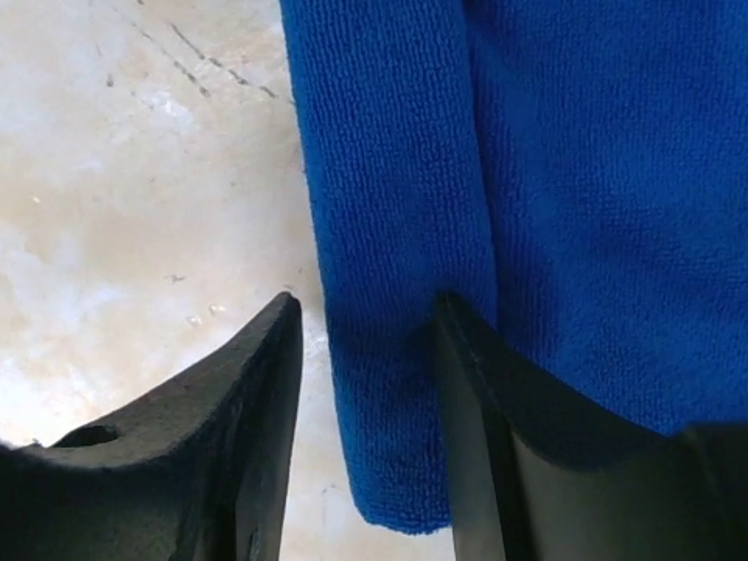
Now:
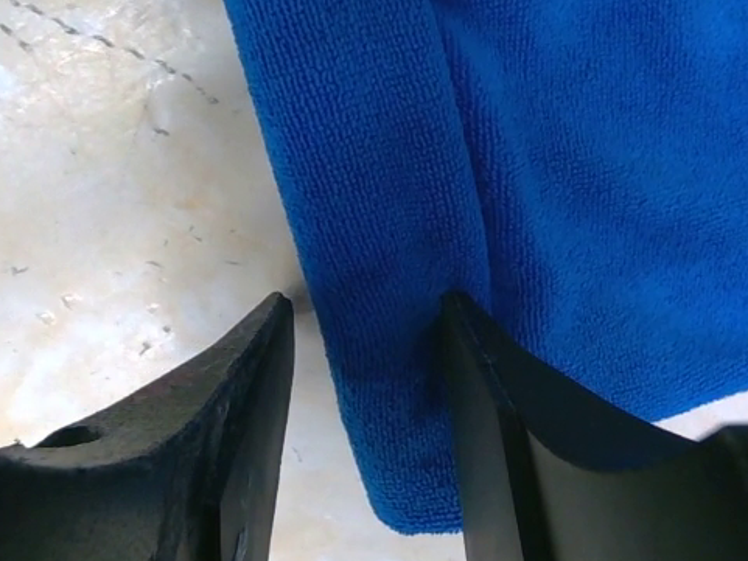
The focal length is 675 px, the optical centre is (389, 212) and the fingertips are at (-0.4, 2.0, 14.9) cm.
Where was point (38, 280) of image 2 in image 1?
[192, 289]
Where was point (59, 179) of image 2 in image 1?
[219, 206]
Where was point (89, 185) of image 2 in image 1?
[242, 213]
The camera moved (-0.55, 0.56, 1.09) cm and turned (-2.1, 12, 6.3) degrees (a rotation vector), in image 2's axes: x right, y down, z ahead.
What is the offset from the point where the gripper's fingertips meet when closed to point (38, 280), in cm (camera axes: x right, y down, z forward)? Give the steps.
Match in image 1: (192, 289)
Lens distortion: small
Corrected for the turn = (192, 289) rotated by (2.1, -12, -6.3) degrees = (37, 301)
Parallax in y = 301 - 280 = 21 px
Pixels from centre = 301 - 212 = 89 px
Depth = (focal length × move down - pixels from centre × move ahead) / parallax = (675 × 0.56 - 89 × 1.09) / 21 = (378 - 97.01) / 21 = 280.99 / 21 = 13.4 cm
Right of the camera = (x - centre x) × depth / focal length = (38 - 389) × 13.4 / 675 = -7.0 cm
Down from the camera = (y - centre y) × depth / focal length = (280 - 212) × 13.4 / 675 = 1.3 cm
Offset = (right, down, depth) - fingertips = (-7.0, 1.3, 13.4) - (-0.4, 2.0, 14.9) = (-6.6, -0.7, -1.5) cm
Would the fingertips close on that exact spot? no
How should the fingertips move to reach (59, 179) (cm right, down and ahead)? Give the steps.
Match in image 1: (219, 206)
Lens distortion: small
Corrected for the turn = (219, 206) rotated by (2.1, -12, -6.3) degrees = (57, 208)
Parallax in y = 208 - 179 = 29 px
Pixels from centre = 208 - 212 = -4 px
Depth = (focal length × move down - pixels from centre × move ahead) / parallax = (675 × 0.56 - (-4) × 1.09) / 29 = (378 - (-4.36)) / 29 = 382.36 / 29 = 13.2 cm
Right of the camera = (x - centre x) × depth / focal length = (59 - 389) × 13.2 / 675 = -6.5 cm
Down from the camera = (y - centre y) × depth / focal length = (179 - 212) × 13.2 / 675 = -0.6 cm
Offset = (right, down, depth) - fingertips = (-6.5, -0.6, 13.2) - (-0.4, 2.0, 14.9) = (-6.1, -2.6, -1.7) cm
Would the fingertips close on that exact spot? no
